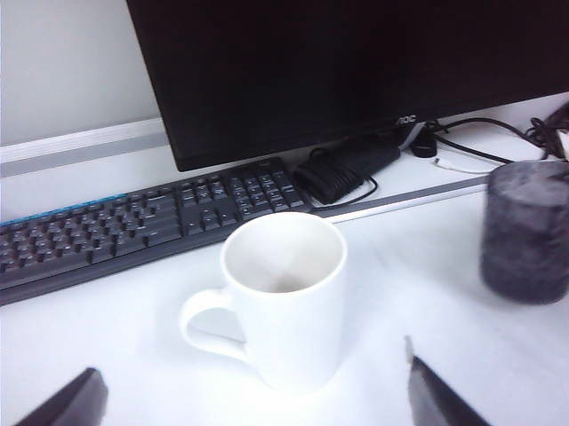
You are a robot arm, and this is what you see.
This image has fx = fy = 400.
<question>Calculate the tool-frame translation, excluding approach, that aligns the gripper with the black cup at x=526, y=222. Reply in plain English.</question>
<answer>You'd move 18.2cm right and 7.3cm down.</answer>
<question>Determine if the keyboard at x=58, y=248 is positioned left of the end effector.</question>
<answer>Yes</answer>
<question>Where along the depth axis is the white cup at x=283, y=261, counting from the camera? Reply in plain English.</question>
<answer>About 31.5cm.</answer>
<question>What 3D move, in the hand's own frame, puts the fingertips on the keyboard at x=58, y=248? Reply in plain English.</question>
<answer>Shift 25.1cm left, 17.1cm down and 30.5cm forward.</answer>
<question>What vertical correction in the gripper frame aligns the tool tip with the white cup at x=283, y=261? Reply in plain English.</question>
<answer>Go 10.6cm down.</answer>
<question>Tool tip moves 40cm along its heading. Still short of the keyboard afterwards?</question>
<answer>No</answer>
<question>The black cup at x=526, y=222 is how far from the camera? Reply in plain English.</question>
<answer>Close to 30.3cm.</answer>
